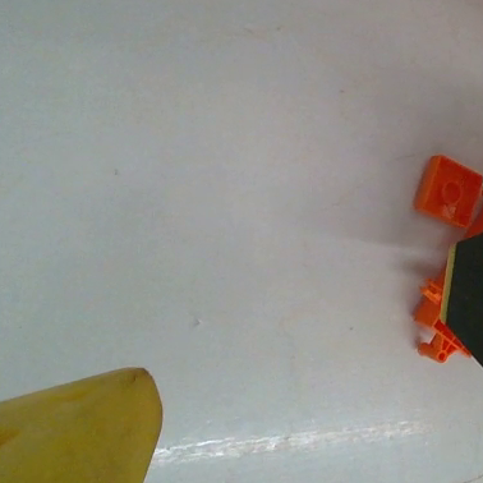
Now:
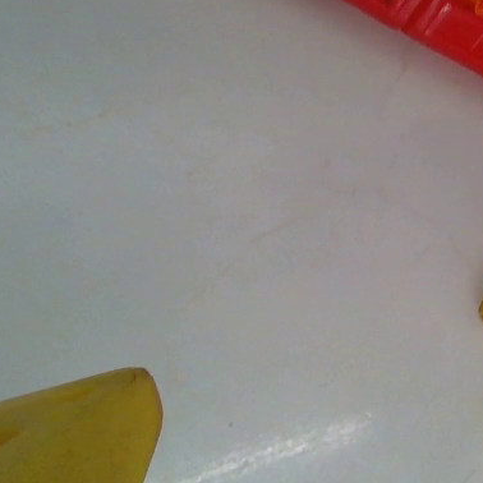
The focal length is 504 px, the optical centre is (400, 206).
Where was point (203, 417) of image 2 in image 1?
[330, 314]
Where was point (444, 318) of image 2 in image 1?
out of view
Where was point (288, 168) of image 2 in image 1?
[425, 101]
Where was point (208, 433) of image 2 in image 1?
[333, 331]
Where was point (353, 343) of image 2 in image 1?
hidden
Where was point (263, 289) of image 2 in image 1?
[393, 208]
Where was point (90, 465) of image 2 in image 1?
on the gripper
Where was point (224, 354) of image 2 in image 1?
[353, 261]
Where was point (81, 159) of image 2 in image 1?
[258, 62]
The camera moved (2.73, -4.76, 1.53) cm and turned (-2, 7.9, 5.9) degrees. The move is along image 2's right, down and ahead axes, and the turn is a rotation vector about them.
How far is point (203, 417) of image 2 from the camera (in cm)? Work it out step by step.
Match in image 1: (330, 314)
Lens distortion: small
With the camera's turn undone = (330, 314) rotated by (2, -7.9, -5.9) degrees = (269, 309)
Shift in y = 309 − 417 = -108 px
Pixels from centre = 309 − 206 = 103 px
Depth = (focal length × move down − pixels from centre × move ahead) / shift = (504 × (-4.76) − 103 × 1.53) / (-108) = (-2399.04 − 157.59) / (-108) = -2556.63 / (-108) = 23.7 cm
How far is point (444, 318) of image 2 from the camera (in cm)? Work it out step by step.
Match in image 1: out of view, so can't triangulate
Depth ≈ 32.1 cm
